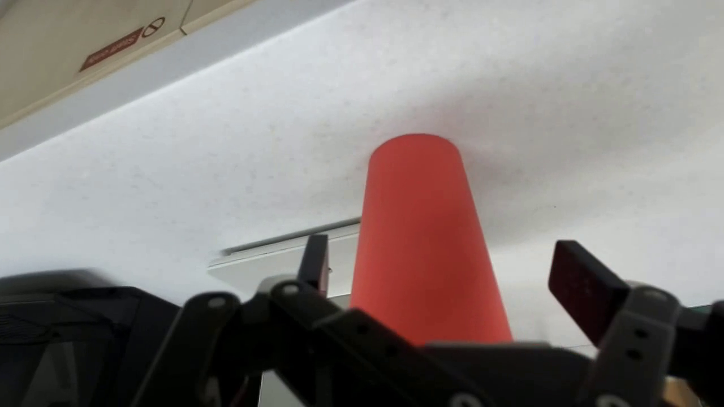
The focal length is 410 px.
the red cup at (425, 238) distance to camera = 18cm
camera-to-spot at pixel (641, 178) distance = 28cm
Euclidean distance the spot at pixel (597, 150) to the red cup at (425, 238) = 14cm
